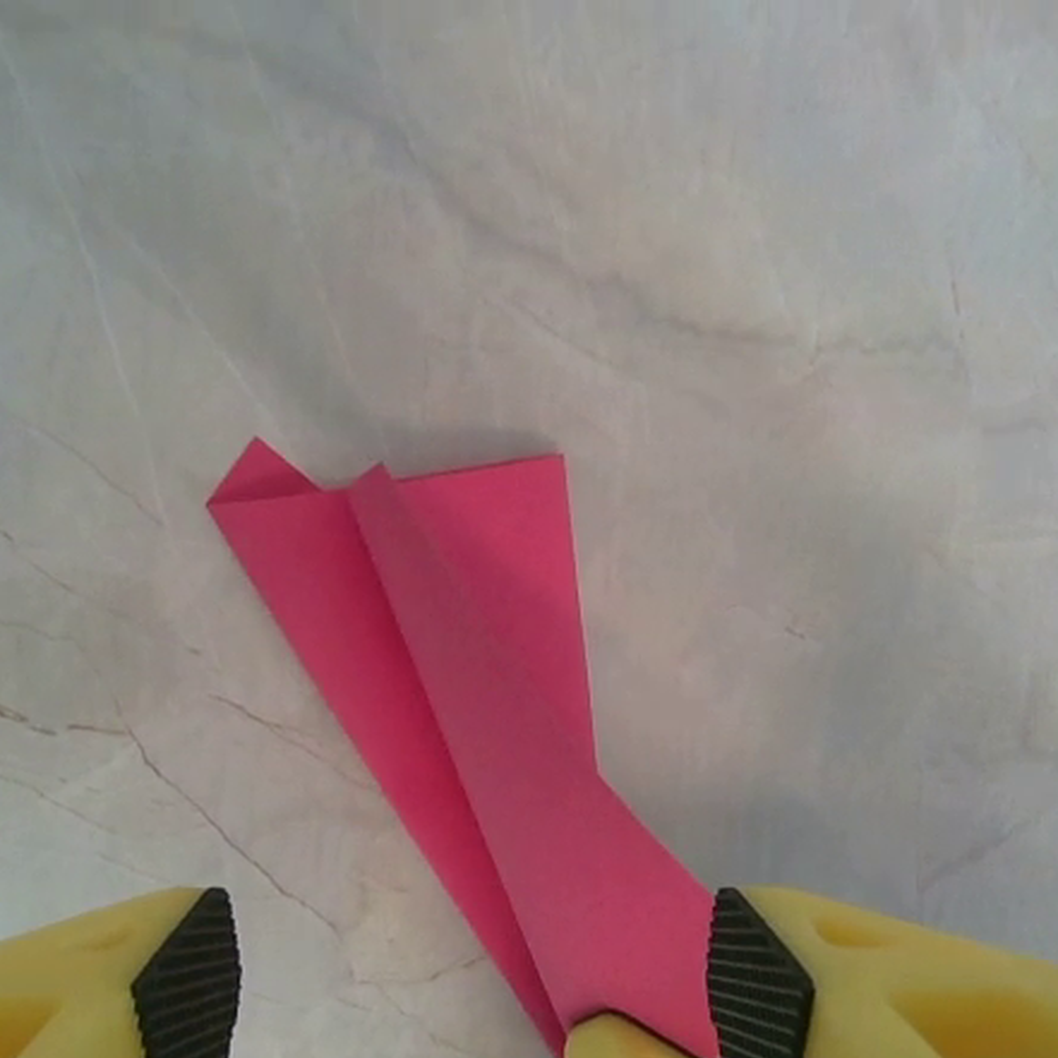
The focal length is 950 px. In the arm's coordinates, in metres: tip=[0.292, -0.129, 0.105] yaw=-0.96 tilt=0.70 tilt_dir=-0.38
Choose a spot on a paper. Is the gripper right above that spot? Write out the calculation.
Paper: pixel (421, 593)
Where the gripper would land: (178, 743)
Offset right in the picture ≈ 0.046 m
Offset up in the picture ≈ 0.024 m
Picture right, in the arm's axes = (cos(yaw), sin(yaw)) = (cos(-0.96), sin(-0.96)) = (0.574, -0.819)
Picture up, in the arm's axes = (-sin(yaw), cos(yaw)) = (0.819, 0.574)
Move = offset right * picture right + offset up * picture up = 0.046 * (0.574, -0.819) + 0.024 * (0.819, 0.574) = (0.046, -0.024) m
Target = tip + move = (0.292, -0.129) + (0.046, -0.024) = (0.338, -0.153) m
Distance to move = sqrt(0.046^2 + (-0.024)^2) = 0.052 m
Lined up (within 0.02 m)? 0.052 >= 0.02, so no
